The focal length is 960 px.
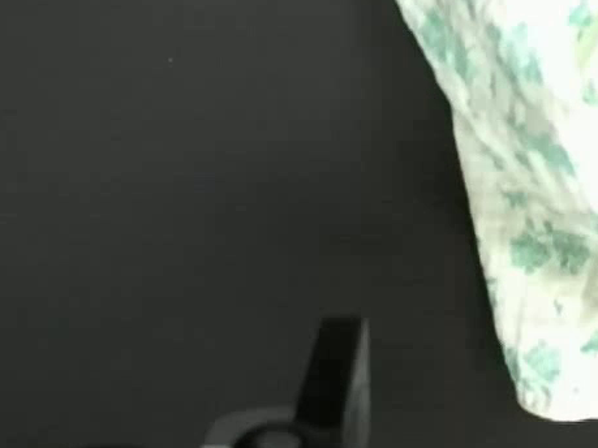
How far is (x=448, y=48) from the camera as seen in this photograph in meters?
0.245

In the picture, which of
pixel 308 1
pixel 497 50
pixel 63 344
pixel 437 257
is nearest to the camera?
pixel 497 50

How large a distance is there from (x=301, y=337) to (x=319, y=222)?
44 millimetres

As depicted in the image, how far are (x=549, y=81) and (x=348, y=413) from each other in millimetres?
97

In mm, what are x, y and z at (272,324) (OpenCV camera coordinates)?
(-8, 36, 343)

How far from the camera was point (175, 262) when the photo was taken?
34.1 centimetres

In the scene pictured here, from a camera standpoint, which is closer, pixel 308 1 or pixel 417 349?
pixel 308 1

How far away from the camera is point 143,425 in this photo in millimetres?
363

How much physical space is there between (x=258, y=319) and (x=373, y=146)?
7.6 cm

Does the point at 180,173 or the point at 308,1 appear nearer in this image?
the point at 308,1

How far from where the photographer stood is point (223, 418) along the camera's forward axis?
14.02 inches

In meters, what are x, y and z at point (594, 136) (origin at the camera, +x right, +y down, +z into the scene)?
(0.063, -0.019, 0.199)

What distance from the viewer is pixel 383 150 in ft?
1.038

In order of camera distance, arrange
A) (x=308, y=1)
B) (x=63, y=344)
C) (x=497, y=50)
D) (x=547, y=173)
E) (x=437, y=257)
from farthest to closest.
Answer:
(x=63, y=344), (x=437, y=257), (x=308, y=1), (x=547, y=173), (x=497, y=50)

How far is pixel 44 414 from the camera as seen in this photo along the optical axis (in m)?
0.368

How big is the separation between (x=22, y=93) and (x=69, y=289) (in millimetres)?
69

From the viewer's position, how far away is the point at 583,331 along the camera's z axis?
0.316 meters

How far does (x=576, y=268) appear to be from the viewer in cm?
31.3

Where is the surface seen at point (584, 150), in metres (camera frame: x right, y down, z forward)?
(0.063, -0.016, 0.204)

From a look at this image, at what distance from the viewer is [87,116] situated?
32.8 centimetres

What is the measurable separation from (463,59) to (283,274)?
124mm

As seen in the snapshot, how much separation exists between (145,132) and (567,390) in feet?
0.547

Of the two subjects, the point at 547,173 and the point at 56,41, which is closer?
the point at 547,173
